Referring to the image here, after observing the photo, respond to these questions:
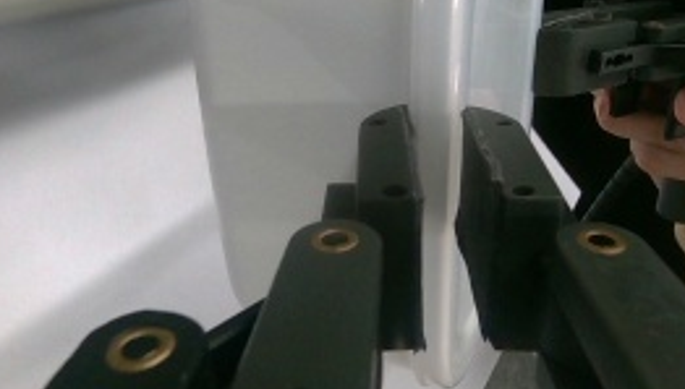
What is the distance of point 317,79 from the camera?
136 mm

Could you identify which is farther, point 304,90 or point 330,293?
point 304,90

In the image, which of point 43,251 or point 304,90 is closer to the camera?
point 304,90

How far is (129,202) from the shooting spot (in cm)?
26.0

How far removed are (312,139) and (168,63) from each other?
19.1cm

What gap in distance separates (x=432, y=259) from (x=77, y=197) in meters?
0.18

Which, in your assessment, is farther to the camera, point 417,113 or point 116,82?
point 116,82

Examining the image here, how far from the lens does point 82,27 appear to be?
284 millimetres

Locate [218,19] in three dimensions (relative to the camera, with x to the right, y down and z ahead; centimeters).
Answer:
(-3.1, -4.4, 14.5)

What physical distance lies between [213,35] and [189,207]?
14.4 cm

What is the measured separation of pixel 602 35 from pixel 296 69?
0.12 metres

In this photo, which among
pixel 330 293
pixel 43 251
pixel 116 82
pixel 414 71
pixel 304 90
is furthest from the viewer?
pixel 116 82

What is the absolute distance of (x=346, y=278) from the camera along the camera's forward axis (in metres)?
0.07

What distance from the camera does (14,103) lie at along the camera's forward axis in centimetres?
24.8

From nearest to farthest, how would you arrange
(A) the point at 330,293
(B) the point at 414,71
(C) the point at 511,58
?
(A) the point at 330,293
(B) the point at 414,71
(C) the point at 511,58

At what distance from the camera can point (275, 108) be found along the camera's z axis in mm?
146

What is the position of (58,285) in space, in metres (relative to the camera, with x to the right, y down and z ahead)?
(-0.107, 0.035, 0.228)

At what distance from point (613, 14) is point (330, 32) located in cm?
14.9

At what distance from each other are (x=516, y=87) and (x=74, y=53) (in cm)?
20.5

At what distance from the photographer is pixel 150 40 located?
1.006ft

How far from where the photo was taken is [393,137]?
10.0 centimetres

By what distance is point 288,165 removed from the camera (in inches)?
5.94

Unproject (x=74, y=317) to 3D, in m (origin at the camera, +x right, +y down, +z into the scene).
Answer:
(-0.101, 0.046, 0.227)
